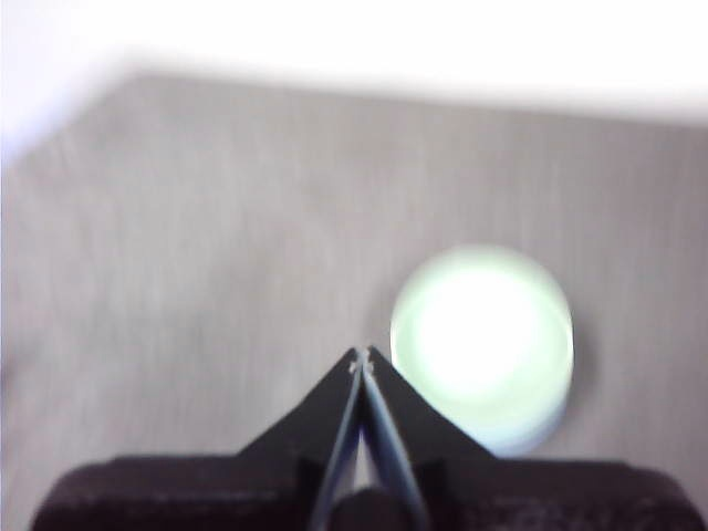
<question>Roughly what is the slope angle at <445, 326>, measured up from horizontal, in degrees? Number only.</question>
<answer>5</answer>
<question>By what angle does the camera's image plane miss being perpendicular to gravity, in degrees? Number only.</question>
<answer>42</answer>
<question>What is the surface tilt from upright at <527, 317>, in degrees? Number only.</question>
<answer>69</answer>
